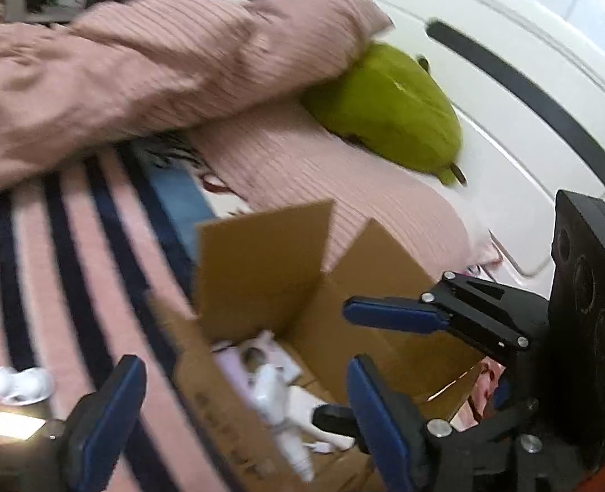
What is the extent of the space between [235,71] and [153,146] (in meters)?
0.188

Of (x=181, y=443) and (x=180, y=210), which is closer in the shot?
(x=181, y=443)

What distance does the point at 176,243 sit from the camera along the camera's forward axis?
1.324ft

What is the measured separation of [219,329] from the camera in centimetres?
26.1

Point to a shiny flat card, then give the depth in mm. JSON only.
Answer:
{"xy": [14, 425], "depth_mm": 175}

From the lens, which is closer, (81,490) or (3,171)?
(81,490)

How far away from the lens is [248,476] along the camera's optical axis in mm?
228

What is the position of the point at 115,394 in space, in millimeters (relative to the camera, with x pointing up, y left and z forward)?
(-45, 55, 86)

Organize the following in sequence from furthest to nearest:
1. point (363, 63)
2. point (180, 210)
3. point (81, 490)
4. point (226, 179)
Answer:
point (363, 63) → point (226, 179) → point (180, 210) → point (81, 490)

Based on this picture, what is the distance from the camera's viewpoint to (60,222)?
34.1cm

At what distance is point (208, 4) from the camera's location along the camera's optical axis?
0.368 m

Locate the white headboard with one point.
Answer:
(501, 34)

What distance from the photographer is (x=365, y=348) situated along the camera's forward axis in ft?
0.987

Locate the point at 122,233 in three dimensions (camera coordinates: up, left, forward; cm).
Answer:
(1.8, 21.4, 37.5)

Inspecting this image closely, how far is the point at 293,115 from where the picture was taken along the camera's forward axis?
2.066ft

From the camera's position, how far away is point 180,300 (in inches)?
13.75

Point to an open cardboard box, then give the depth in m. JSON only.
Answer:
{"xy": [264, 259], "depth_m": 0.249}

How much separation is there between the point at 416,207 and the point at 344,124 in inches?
8.85

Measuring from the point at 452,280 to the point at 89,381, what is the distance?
0.300 metres

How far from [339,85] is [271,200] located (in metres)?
0.286

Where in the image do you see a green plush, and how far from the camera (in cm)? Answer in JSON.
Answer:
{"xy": [388, 110], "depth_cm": 57.6}

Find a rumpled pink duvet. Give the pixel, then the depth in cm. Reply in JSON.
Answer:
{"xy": [51, 101], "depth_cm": 30.2}
